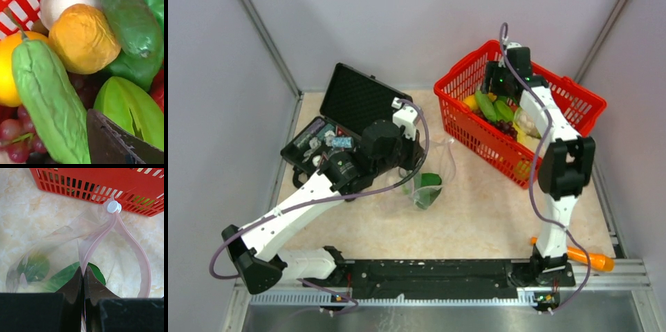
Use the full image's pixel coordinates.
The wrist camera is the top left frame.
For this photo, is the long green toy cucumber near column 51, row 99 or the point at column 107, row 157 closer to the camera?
point at column 107, row 157

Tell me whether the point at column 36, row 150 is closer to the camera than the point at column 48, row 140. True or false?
false

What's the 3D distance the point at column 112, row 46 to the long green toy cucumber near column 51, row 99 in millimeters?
68

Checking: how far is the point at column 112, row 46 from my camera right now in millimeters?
231

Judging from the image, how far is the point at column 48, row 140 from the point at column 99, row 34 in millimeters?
93

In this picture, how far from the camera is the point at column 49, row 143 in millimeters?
221

